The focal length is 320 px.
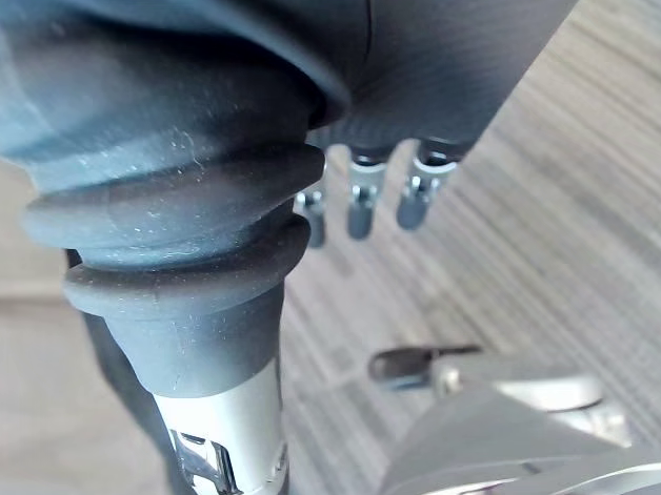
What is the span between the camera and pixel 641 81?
22.54 inches

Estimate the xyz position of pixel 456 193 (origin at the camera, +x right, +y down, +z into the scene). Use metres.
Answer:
(0.231, -0.097, 0.596)

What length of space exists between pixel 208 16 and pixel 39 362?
0.531 metres

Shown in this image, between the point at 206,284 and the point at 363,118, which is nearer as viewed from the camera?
the point at 206,284

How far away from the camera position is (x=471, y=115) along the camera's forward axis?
9.2 cm

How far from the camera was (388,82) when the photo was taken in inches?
2.94

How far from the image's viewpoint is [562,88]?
60.3cm

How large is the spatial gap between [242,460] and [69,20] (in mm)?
88

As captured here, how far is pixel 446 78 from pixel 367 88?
1.9 centimetres

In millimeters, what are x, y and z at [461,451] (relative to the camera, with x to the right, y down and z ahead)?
(52, 81, 125)

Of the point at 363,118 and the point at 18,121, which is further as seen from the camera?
the point at 363,118

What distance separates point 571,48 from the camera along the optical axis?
2.031 feet

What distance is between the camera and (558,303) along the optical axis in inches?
20.12

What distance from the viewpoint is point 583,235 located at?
528mm

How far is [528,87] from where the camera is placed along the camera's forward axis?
618 millimetres

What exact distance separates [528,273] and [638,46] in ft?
1.558

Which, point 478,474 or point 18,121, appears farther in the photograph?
point 478,474

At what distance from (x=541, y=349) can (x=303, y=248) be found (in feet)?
1.858

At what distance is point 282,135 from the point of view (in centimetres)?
5.8

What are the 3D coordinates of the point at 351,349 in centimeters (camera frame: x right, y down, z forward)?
(3.8, 18.7, 57.4)

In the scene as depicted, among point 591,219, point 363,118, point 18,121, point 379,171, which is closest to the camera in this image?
point 18,121

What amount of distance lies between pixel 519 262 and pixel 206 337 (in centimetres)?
58.6

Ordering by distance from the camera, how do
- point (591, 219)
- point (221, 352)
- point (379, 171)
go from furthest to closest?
point (591, 219)
point (379, 171)
point (221, 352)
